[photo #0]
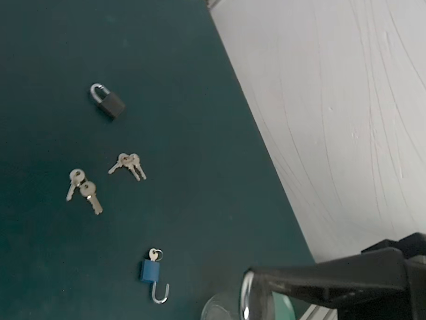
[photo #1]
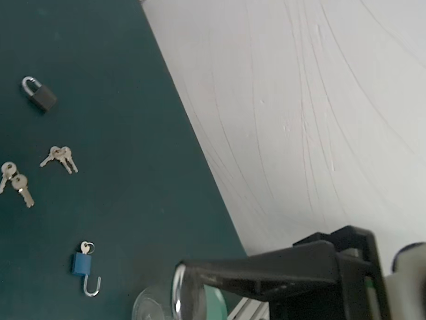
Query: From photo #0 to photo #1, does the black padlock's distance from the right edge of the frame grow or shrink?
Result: Grow
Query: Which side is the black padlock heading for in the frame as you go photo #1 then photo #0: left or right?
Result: Right
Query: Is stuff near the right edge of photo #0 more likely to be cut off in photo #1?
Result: No
